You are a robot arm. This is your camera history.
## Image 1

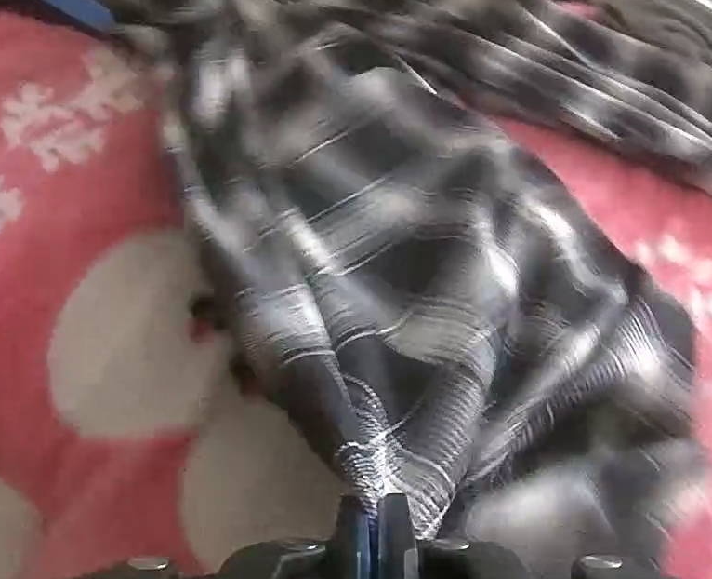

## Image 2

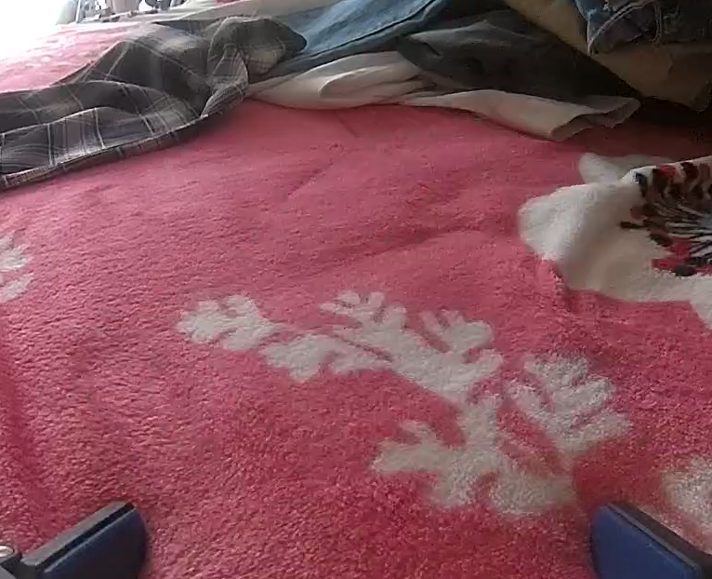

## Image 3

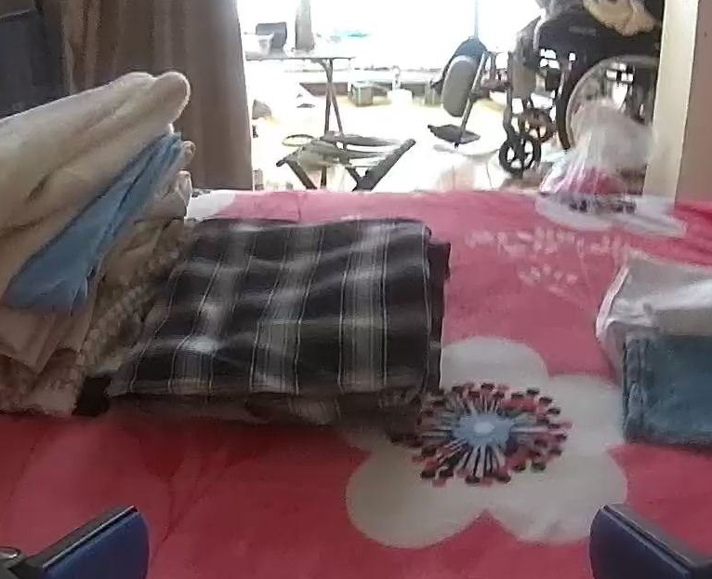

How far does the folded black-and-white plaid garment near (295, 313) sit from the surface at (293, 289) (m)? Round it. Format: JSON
{"value_m": 0.04}
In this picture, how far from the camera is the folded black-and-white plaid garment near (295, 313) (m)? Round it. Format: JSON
{"value_m": 0.49}
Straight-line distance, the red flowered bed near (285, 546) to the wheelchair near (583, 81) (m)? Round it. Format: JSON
{"value_m": 1.84}
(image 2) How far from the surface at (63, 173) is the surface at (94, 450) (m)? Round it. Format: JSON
{"value_m": 0.20}
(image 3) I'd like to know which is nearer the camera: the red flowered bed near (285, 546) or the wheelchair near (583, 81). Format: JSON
{"value": "red flowered bed"}
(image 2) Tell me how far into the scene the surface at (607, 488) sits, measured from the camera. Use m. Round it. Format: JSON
{"value_m": 0.14}
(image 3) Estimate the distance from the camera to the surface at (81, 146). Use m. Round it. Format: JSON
{"value_m": 0.48}
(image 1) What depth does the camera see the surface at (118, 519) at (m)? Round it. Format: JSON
{"value_m": 0.18}
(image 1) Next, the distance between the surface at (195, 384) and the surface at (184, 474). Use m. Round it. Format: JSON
{"value_m": 0.03}
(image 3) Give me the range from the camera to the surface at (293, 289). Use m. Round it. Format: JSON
{"value_m": 0.53}
